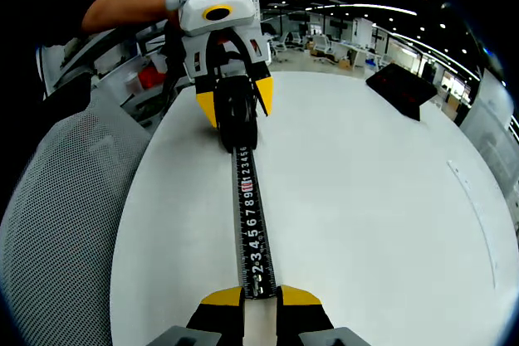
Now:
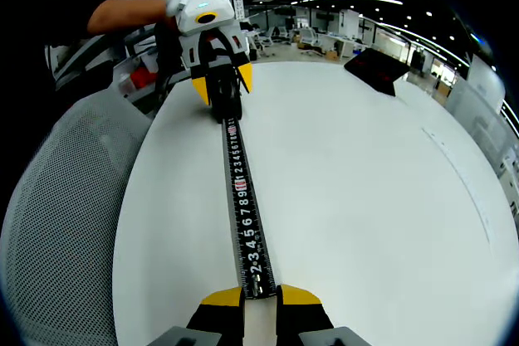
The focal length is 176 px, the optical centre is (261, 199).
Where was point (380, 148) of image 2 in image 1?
[411, 196]
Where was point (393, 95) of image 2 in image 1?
[417, 119]
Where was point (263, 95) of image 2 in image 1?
[281, 114]
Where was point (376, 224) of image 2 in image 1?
[398, 295]
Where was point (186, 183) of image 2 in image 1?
[187, 234]
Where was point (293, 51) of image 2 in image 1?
[306, 58]
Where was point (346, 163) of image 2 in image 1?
[377, 220]
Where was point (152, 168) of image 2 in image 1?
[148, 202]
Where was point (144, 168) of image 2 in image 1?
[139, 201]
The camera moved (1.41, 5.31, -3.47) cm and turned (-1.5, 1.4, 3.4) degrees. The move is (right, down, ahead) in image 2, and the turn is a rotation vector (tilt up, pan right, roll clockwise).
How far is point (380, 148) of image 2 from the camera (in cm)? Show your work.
Match in image 1: (411, 196)
Lens distortion: too large to triangulate
Estimated depth ≈ 20.2 cm
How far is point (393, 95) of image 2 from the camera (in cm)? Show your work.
Match in image 1: (417, 119)
Lens distortion: too large to triangulate
Estimated depth ≈ 31.7 cm
